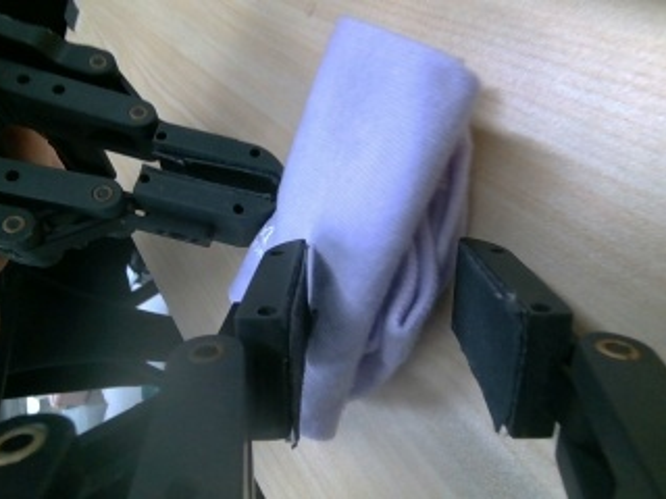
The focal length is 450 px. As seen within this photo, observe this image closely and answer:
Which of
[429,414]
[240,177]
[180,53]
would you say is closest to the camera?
[429,414]

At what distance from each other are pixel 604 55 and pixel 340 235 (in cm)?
6.6

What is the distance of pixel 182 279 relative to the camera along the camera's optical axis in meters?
0.219

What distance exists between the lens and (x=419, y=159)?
0.286 feet

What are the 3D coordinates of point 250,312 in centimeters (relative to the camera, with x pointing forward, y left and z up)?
(6.5, 1.2, -0.9)

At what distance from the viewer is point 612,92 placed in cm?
8.9

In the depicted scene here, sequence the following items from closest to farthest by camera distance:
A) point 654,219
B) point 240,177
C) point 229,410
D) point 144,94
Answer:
point 229,410 → point 654,219 → point 240,177 → point 144,94

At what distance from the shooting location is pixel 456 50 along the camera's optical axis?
117 millimetres

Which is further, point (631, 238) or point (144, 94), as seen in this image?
point (144, 94)

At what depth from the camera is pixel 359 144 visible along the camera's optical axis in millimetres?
88

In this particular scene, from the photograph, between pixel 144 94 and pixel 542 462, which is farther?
pixel 144 94

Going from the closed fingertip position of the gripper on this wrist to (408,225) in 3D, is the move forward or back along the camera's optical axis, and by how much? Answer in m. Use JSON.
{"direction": "back", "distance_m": 0.027}

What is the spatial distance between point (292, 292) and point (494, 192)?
0.060 m

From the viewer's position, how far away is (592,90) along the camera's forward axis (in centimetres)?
9.2

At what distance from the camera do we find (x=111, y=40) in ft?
1.139

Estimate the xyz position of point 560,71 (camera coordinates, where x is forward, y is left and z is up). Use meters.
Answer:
(0.097, -0.050, 0.039)

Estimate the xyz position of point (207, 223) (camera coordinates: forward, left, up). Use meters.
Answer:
(0.133, 0.037, 0.008)

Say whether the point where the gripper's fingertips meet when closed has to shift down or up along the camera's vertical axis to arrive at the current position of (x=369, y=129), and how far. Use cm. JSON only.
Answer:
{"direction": "up", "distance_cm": 2.9}

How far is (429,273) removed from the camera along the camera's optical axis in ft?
0.318

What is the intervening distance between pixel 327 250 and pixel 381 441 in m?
0.060

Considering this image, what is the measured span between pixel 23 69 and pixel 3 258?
2.21 inches

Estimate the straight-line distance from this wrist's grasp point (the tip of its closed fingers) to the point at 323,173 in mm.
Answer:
31

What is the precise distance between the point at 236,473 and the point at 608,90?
96mm

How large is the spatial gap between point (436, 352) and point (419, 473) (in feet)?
0.103

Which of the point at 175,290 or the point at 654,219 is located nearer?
the point at 654,219

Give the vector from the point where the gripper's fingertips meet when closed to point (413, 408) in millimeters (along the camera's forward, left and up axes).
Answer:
(6, -10, -35)

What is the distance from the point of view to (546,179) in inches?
3.85
